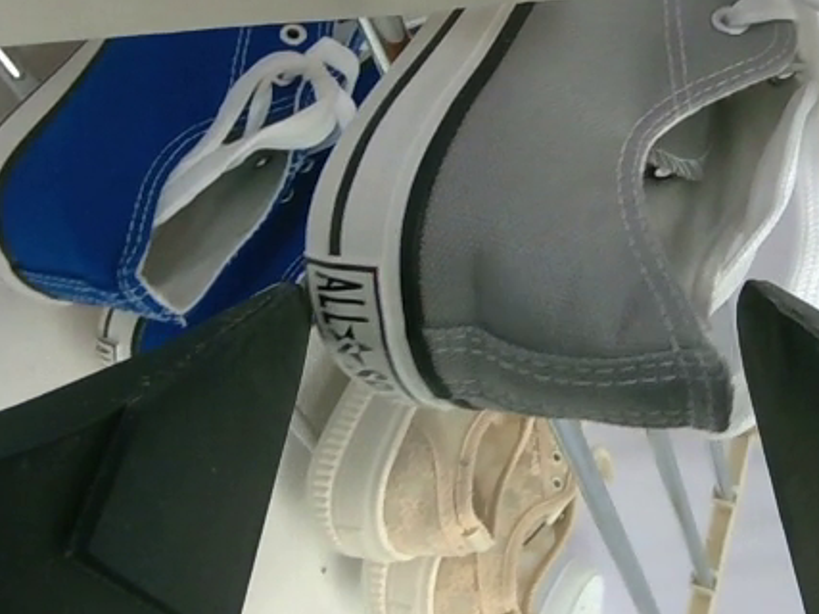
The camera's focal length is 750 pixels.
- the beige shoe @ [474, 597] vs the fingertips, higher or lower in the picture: Lower
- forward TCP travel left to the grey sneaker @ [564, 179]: 0.01 m
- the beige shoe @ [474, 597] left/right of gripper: Left
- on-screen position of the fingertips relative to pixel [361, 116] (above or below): Below
